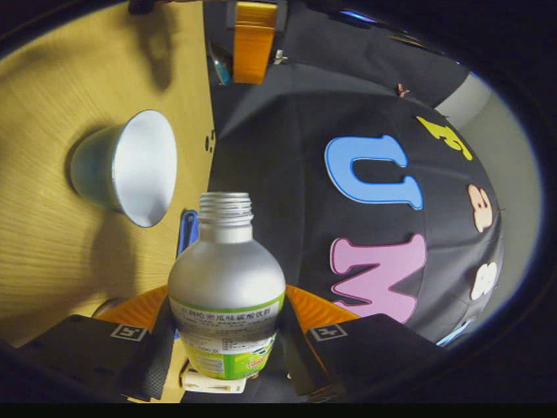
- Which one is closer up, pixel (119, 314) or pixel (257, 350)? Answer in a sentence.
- Pixel (119, 314) is the nearer one.
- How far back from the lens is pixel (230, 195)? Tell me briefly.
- 4.0 in or so.
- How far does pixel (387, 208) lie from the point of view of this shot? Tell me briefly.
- Maybe 19.5 in.
